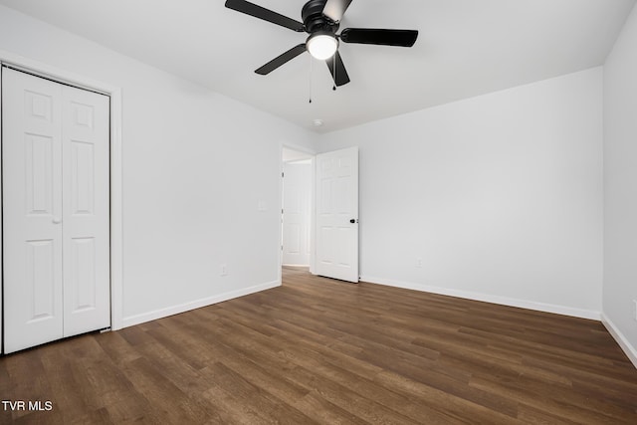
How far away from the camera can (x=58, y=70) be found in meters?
2.15

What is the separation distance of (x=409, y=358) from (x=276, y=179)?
2921 mm

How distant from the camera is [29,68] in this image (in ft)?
6.64

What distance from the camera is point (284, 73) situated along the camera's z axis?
9.11 ft

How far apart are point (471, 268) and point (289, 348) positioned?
2.55 metres

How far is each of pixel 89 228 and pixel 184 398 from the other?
1763mm

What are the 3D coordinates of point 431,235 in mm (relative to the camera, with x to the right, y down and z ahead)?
(1580, 320, 3703)

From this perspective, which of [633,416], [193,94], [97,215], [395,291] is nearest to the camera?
[633,416]

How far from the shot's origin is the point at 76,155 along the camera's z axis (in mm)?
2266

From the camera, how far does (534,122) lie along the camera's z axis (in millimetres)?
2994

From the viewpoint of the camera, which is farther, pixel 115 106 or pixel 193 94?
pixel 193 94

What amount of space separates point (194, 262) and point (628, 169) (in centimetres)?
403

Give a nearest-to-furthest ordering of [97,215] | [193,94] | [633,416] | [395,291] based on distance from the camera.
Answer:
[633,416]
[97,215]
[193,94]
[395,291]

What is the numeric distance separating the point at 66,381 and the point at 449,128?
14.5 ft

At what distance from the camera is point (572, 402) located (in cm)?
149

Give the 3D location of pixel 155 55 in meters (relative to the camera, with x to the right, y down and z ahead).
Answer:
(-1.54, -1.49, 2.50)

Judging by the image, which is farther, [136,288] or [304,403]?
[136,288]

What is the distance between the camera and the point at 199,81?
2.99m

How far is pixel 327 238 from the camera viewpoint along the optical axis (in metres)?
4.60

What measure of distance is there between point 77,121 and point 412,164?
3.81 metres

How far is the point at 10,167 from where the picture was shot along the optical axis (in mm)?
1971

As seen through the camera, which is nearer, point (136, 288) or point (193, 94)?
point (136, 288)

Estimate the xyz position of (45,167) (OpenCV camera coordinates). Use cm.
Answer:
(-219, -36, 212)
